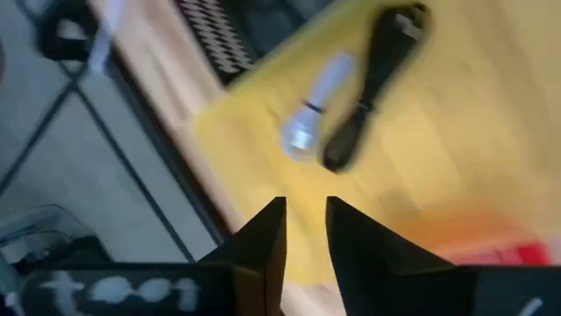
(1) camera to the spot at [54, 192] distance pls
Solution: 2.240 m.
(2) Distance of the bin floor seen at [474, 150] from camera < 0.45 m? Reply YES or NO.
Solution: YES.
